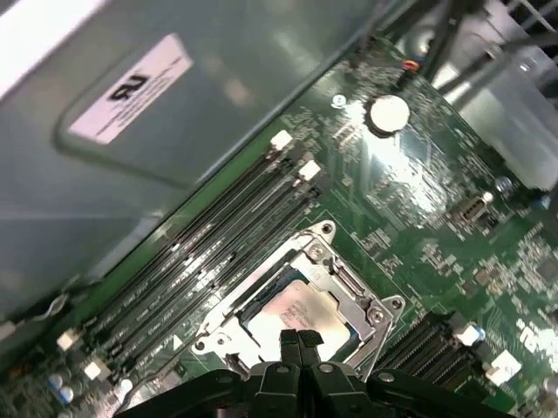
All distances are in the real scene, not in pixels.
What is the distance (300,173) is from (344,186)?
0.03 m

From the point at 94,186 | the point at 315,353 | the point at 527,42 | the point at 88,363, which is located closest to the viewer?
the point at 94,186

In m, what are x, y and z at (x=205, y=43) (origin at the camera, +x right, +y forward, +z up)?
(-0.018, 0.085, 0.042)

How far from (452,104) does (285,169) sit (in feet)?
0.36

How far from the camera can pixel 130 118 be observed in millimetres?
87

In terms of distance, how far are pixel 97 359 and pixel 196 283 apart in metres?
0.06

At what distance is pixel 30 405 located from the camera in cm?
18.9

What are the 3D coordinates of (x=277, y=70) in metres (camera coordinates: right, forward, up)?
(0.000, 0.138, 0.057)

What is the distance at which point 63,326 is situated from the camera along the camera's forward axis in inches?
7.43

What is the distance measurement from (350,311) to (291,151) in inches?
3.48

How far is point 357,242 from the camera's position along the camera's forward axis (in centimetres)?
18.8

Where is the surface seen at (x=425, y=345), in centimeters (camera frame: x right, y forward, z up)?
(8.0, 18.4, -7.1)

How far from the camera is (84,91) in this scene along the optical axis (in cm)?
6.7

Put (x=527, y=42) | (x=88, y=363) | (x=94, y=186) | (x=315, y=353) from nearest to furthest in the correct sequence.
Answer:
1. (x=94, y=186)
2. (x=315, y=353)
3. (x=88, y=363)
4. (x=527, y=42)

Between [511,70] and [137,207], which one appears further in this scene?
[511,70]

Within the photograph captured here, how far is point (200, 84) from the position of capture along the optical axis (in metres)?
0.10

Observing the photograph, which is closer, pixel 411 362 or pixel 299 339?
pixel 299 339

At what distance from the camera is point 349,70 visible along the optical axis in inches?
7.42

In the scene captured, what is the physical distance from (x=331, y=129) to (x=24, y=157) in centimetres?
14.8

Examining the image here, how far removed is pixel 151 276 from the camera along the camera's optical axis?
0.19 meters

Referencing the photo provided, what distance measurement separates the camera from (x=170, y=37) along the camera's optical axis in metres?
0.07

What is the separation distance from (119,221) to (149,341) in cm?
7.9

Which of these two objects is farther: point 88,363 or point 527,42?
point 527,42
